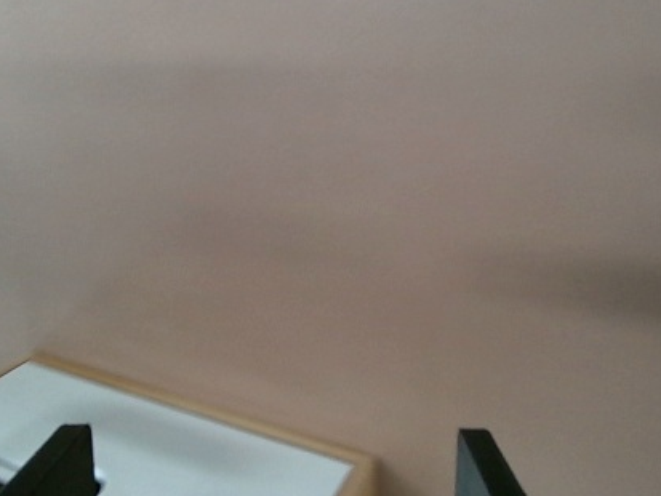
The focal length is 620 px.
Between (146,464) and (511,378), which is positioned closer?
(511,378)

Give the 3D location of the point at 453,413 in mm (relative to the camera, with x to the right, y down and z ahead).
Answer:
(77, 103, 392)

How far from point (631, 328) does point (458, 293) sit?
0.300 feet

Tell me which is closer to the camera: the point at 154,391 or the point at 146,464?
the point at 146,464

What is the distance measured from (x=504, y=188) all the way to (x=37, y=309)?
0.419m

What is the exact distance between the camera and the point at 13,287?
546mm

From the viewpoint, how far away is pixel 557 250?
328 mm

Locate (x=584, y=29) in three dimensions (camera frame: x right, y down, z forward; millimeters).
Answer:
(119, -102, 284)

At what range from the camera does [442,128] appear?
1.082 ft

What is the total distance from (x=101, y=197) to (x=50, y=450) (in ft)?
1.152

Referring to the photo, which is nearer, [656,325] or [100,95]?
[656,325]

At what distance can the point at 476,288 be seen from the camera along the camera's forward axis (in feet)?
1.166

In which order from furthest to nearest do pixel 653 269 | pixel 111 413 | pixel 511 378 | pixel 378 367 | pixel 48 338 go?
pixel 48 338
pixel 111 413
pixel 378 367
pixel 511 378
pixel 653 269

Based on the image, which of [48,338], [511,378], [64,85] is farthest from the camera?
[48,338]

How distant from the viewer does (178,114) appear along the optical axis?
401 mm

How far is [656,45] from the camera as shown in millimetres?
274

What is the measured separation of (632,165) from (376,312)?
16.9 cm

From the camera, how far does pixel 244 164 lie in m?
0.393

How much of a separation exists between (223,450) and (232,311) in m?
0.097

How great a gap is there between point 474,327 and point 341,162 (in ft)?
0.405

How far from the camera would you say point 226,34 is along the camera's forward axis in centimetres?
36.4

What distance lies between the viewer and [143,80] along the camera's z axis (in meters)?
0.404

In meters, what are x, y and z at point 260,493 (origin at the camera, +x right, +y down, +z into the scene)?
(-0.045, 0.156, 0.402)
